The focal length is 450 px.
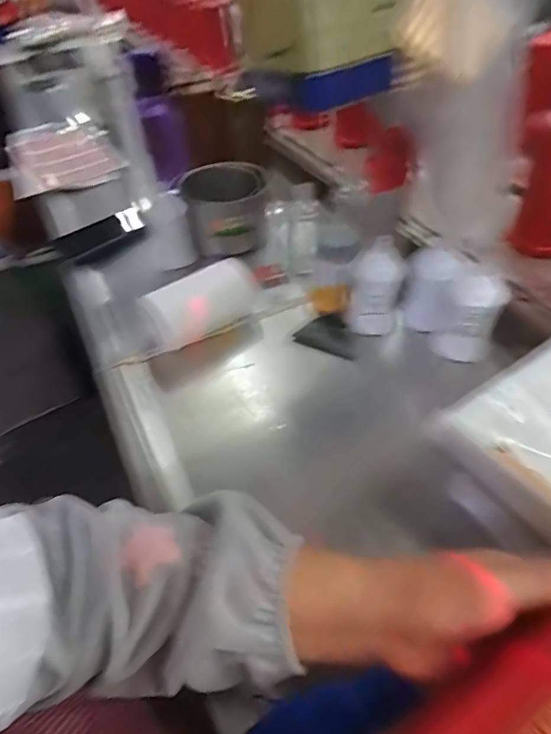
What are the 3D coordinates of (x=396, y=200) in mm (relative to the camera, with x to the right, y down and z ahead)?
(158, -217, 582)

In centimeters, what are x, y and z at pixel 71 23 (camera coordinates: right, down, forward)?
(-84.0, -141.6, 184.2)

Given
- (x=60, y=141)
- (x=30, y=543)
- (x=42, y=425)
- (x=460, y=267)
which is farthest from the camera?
(x=42, y=425)

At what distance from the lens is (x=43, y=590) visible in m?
0.231

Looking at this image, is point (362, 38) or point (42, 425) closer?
point (362, 38)

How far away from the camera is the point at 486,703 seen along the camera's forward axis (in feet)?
0.704

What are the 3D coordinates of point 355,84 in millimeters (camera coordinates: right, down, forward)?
(67, -239, 378)

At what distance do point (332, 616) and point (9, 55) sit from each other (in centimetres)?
226.6

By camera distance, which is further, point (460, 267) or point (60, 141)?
point (60, 141)

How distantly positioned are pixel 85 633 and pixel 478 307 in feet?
1.503

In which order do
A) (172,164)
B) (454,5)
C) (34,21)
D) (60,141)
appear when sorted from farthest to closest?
1. (34,21)
2. (60,141)
3. (172,164)
4. (454,5)

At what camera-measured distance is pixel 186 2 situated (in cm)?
118.0

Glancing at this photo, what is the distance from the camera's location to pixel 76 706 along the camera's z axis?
36.4 cm

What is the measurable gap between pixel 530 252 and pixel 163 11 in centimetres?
121.6

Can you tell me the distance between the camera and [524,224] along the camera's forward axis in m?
0.599

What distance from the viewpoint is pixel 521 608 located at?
8.80 inches

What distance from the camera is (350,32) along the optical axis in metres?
0.349

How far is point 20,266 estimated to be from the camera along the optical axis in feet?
6.668

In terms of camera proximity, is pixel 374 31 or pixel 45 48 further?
pixel 45 48

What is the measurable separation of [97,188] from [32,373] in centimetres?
96.7

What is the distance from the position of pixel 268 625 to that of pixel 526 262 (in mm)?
589

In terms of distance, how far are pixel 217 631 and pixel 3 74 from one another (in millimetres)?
2152

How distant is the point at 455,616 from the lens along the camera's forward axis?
22.7 centimetres
